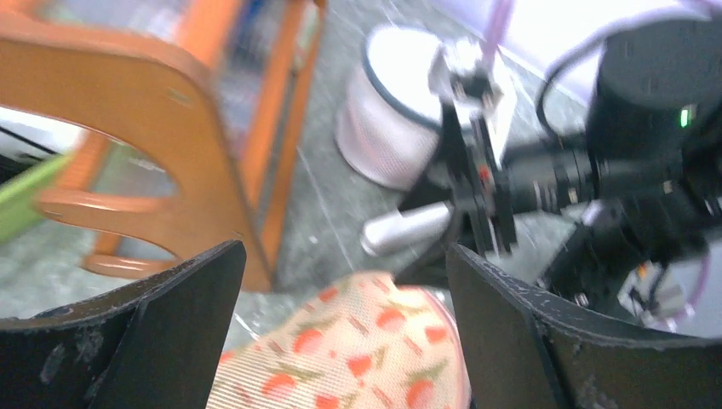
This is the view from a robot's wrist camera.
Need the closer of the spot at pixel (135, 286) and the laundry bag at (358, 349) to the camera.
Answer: spot at pixel (135, 286)
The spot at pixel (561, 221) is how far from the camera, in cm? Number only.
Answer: 48.3
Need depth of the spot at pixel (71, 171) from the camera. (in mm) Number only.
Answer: 264
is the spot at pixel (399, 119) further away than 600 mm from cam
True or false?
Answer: false
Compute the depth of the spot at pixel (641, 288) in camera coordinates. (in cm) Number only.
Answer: 44.4
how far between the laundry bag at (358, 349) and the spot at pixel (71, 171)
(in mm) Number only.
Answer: 272
